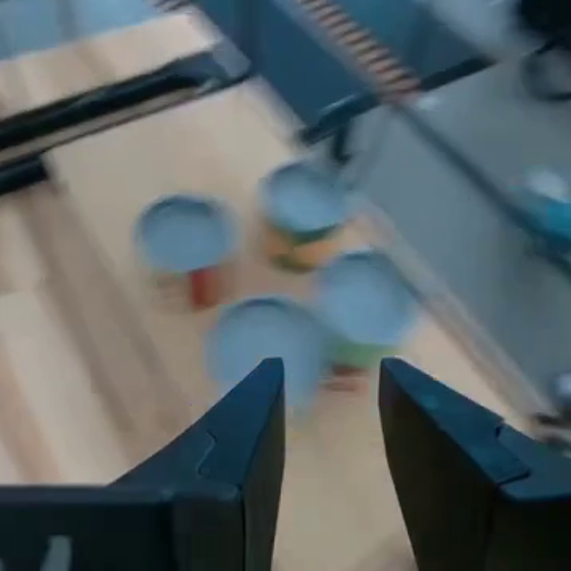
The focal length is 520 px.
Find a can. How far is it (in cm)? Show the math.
Position in the image: (186, 235)
Opposite edges: (186, 195), (186, 308)
Apparent span = 308 - 195 = 113 px
Actual span ~ 7.9 cm
Depth = focal length * actual span / apparent span = 520 * 7.9 / 113 = 36.4 cm
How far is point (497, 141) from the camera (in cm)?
184.8
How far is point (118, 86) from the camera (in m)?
0.530
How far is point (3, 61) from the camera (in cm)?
55.6
